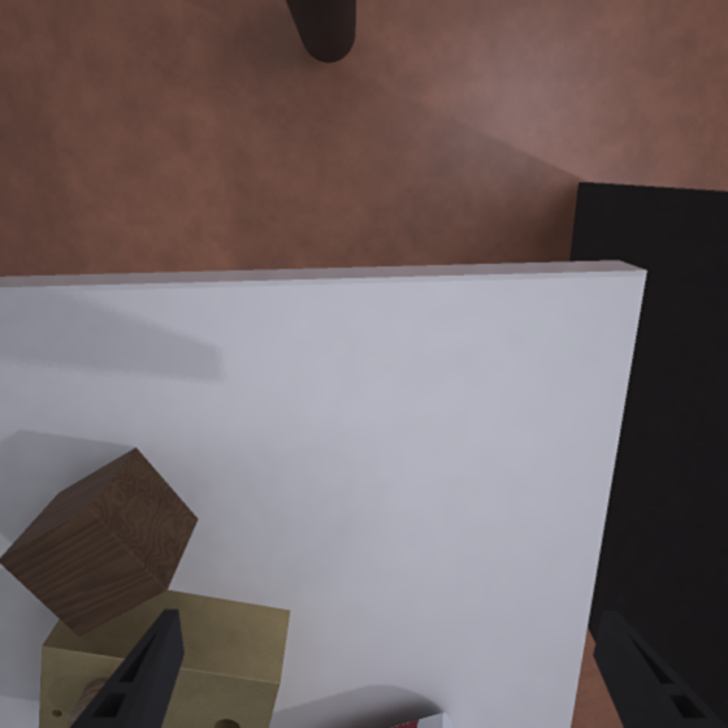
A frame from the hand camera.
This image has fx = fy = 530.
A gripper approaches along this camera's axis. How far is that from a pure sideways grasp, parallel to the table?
69°

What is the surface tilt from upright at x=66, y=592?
90°

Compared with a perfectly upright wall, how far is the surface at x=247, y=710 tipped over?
90°

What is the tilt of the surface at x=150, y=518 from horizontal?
90°

